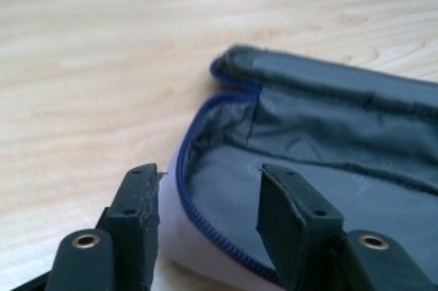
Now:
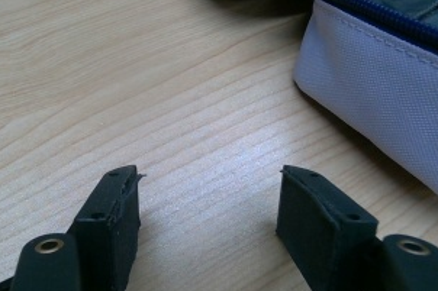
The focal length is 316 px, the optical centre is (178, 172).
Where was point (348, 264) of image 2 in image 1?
on the gripper
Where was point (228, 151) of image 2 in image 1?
hidden
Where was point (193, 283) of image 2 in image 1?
out of view
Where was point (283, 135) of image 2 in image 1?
hidden
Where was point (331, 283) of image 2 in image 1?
on the gripper
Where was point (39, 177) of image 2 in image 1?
hidden
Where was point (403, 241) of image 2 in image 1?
on the gripper
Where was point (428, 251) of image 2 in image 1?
on the gripper
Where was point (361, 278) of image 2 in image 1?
on the gripper
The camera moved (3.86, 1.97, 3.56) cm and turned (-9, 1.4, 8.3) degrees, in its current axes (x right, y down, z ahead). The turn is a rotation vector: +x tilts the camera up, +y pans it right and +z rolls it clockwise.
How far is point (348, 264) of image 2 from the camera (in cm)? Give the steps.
In image 1: it moves with the camera, so can't triangulate
Depth ≈ 6.7 cm
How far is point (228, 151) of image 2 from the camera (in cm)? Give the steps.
In image 1: hidden, so can't triangulate
Depth ≈ 12.7 cm
